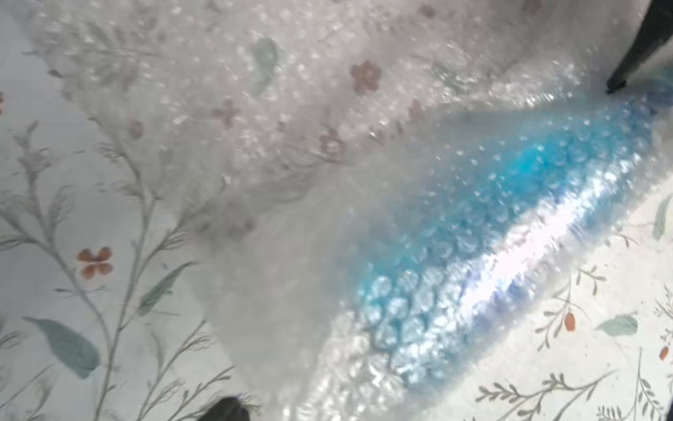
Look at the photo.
**Estimate the camera's range to the spot at pixel (377, 47).**
22.6 centimeters

**Estimate the camera's range to the spot at pixel (402, 57).**
22.6 centimeters

**Estimate the camera's range to the spot at pixel (22, 71).**
22.8 centimeters

